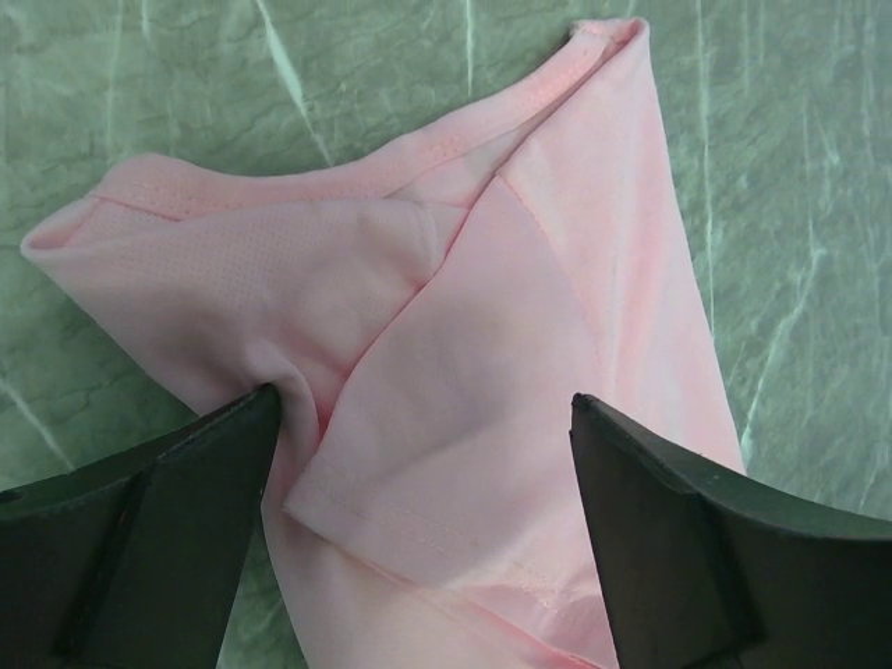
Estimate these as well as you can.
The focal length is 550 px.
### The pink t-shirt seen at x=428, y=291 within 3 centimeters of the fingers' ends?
nope

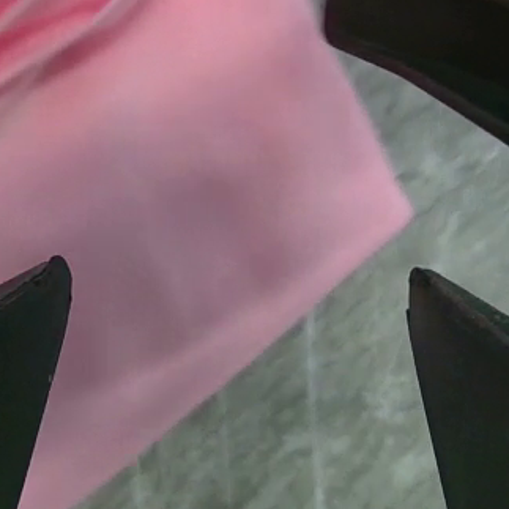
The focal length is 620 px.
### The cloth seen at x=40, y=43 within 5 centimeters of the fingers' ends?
nope

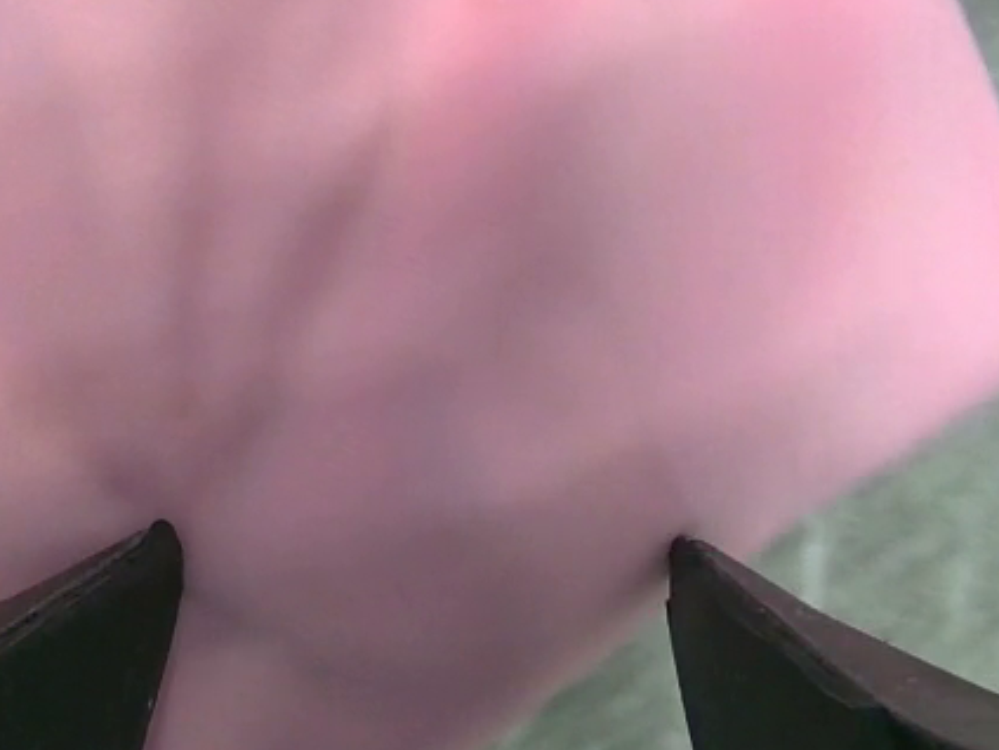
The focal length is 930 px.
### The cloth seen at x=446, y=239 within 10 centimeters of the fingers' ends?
yep

